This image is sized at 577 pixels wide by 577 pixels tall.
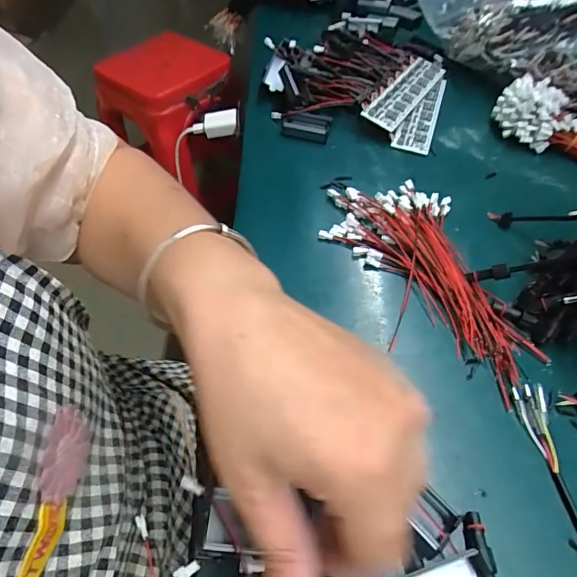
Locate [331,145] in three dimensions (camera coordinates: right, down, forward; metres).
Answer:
(0.047, -0.157, 0.461)

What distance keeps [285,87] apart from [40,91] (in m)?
0.315

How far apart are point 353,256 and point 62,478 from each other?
0.877 ft

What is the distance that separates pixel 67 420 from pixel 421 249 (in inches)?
11.28

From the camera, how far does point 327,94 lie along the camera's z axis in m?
0.487

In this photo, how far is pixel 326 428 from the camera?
14.1 cm

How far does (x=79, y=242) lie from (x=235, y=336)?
0.180 meters

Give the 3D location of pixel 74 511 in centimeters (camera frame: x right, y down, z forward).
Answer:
(-10.1, 10.6, 19.8)

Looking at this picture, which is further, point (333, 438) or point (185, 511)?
point (185, 511)

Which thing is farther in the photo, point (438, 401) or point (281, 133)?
point (281, 133)

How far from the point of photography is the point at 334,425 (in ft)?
0.464

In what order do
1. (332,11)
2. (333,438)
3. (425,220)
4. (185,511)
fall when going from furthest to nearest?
(332,11), (425,220), (185,511), (333,438)

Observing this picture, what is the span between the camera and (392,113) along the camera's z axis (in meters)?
0.469

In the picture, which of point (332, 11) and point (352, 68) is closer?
point (352, 68)

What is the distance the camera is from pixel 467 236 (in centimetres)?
38.6

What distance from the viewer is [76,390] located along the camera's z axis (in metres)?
0.201

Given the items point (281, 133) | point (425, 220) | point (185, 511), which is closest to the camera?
point (185, 511)

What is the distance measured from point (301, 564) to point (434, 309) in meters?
0.226

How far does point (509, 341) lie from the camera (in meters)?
0.313

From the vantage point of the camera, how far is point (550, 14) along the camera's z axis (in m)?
0.463

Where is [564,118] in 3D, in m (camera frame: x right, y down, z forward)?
(0.287, -0.176, 0.435)

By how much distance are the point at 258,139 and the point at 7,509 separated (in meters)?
0.455

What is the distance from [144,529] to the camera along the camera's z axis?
0.250 metres
